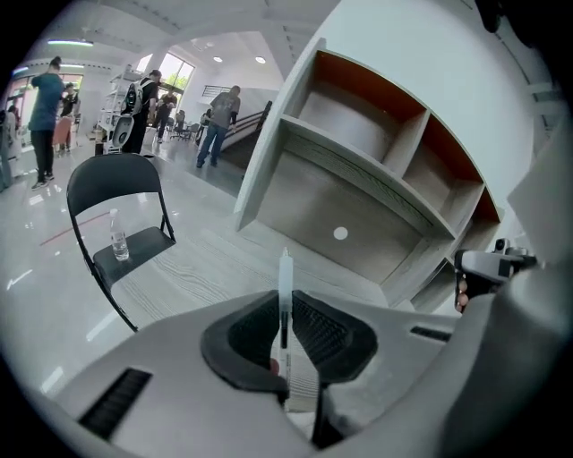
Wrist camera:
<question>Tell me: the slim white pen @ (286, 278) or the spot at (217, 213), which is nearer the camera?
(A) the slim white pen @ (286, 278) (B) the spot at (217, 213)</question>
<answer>(A)</answer>
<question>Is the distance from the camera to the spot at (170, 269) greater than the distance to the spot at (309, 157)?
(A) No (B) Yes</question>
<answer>(A)</answer>
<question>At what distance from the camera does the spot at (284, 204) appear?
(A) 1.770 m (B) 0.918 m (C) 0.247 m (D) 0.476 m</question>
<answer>(D)</answer>
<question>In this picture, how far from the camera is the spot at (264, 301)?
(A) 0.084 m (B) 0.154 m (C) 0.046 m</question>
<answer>(A)</answer>
